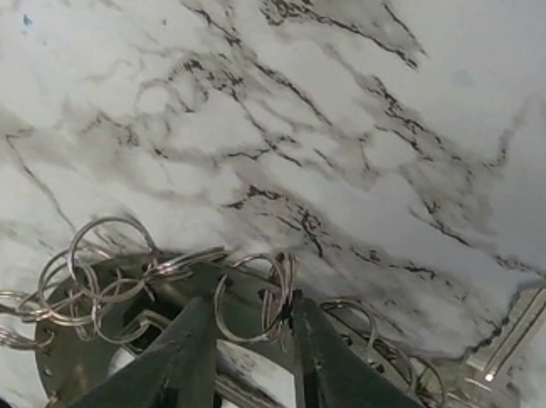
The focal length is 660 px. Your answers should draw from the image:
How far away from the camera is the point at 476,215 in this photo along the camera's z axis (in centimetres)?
14.0

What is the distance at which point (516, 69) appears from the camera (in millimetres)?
122

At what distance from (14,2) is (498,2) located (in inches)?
4.19

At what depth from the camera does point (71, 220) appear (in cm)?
18.5

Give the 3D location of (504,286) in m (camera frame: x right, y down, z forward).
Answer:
(0.052, 0.019, 0.147)

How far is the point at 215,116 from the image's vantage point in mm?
150

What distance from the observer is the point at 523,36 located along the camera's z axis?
118mm

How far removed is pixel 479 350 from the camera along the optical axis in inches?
6.24

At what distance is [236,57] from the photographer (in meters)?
0.141

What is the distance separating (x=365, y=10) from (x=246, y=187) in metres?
0.051

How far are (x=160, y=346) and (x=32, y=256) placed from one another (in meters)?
0.101

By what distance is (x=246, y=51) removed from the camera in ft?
0.456

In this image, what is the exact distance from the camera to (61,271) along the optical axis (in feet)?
0.646

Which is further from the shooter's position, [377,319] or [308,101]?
[377,319]

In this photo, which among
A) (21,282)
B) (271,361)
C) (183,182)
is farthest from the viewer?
(21,282)

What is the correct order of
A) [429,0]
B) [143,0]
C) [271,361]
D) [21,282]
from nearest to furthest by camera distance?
1. [429,0]
2. [143,0]
3. [271,361]
4. [21,282]

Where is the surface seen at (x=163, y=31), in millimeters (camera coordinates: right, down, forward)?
(-24, -37, 144)

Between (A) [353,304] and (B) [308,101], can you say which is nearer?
(B) [308,101]

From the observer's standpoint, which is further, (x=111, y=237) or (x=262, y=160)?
(x=111, y=237)

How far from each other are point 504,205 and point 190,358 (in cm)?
7.2

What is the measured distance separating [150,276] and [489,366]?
9.1 cm

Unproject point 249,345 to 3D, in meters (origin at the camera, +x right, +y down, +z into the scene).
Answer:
(-0.006, 0.039, 0.181)
